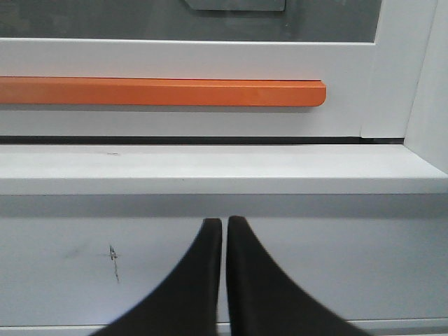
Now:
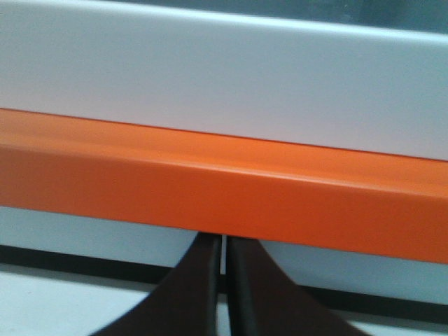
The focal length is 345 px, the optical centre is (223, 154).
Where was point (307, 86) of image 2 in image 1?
[203, 54]
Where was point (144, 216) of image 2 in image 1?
[157, 99]
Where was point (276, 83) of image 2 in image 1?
[194, 54]
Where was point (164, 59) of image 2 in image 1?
[158, 49]
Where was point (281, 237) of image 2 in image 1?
[200, 100]
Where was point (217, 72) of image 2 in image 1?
[175, 52]
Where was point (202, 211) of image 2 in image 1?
[175, 95]
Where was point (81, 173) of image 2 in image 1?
[135, 87]
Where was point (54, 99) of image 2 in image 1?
[120, 66]
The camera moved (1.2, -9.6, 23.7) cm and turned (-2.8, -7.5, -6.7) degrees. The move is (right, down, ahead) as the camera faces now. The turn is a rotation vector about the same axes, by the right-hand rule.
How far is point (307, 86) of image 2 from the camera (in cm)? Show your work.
In image 1: (203, 54)
Lens distortion: small
With the camera's turn undone = (203, 54) rotated by (2.8, 7.5, 6.7) degrees = (261, 36)
Shift in y = 36 - 86 = -50 px
Pixels from centre = 36 - 154 = -118 px
Depth = (focal length * move down - pixels from centre * move ahead) / shift = (345 * (-9.6) - (-118) * 23.7) / (-50) = (-3312 - (-2796.6)) / (-50) = -515.4 / (-50) = 10.3 cm
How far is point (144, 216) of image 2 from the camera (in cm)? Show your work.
In image 1: (157, 99)
Lens distortion: small
With the camera's turn undone = (157, 99) rotated by (2.8, 7.5, 6.7) degrees = (210, 78)
Shift in y = 78 - 216 = -138 px
Pixels from centre = 78 - 154 = -76 px
Depth = (focal length * move down - pixels from centre * move ahead) / shift = (345 * (-9.6) - (-76) * 23.7) / (-138) = (-3312 - (-1801.2)) / (-138) = -1510.8 / (-138) = 10.9 cm
